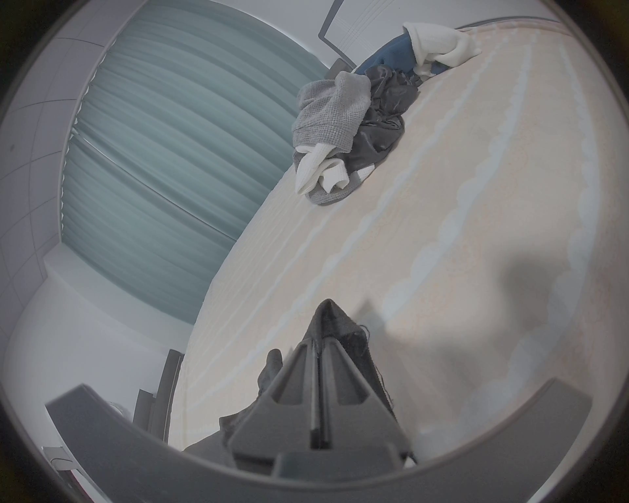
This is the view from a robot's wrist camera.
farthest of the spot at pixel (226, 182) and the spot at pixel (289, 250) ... The spot at pixel (226, 182).
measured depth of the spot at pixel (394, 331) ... 9.1 centimeters.
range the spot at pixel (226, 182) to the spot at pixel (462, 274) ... 160.0 centimeters.
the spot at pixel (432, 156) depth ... 13.0 centimeters.
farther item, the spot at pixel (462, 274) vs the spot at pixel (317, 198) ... The spot at pixel (317, 198).
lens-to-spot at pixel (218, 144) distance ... 113.1 centimeters.
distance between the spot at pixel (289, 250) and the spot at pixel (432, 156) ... 23.1 centimeters.
